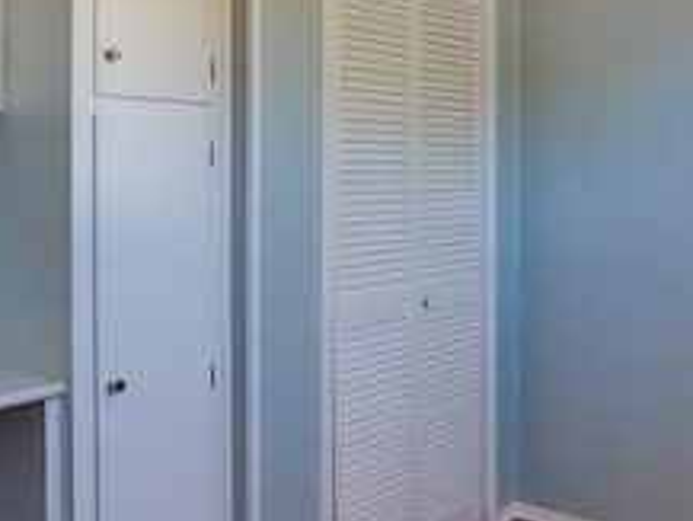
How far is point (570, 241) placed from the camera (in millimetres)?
3436

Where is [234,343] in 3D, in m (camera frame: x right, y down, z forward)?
(-0.31, 0.23, 2.63)

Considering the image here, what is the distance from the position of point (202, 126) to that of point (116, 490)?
97cm

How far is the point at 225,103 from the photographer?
2.58m

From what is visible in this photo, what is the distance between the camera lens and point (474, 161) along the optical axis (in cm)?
335

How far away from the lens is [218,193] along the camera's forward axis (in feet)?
8.47

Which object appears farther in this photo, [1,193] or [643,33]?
[643,33]

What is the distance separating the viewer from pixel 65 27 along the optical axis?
7.47 feet

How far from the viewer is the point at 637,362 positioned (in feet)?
10.8

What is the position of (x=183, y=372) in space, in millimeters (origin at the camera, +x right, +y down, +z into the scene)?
(-431, 298, 2539)

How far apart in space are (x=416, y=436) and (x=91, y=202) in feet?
4.71

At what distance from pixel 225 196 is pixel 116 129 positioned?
375 millimetres

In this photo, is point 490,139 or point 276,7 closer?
point 276,7

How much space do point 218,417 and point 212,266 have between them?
42cm

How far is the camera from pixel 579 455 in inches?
136

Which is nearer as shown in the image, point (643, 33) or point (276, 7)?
point (276, 7)

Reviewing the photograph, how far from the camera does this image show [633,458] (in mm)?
3309

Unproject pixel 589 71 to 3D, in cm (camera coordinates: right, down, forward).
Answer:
(90, -69, 333)

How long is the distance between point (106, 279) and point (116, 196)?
21 cm

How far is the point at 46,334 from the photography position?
2.39m

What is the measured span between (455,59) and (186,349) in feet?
4.69
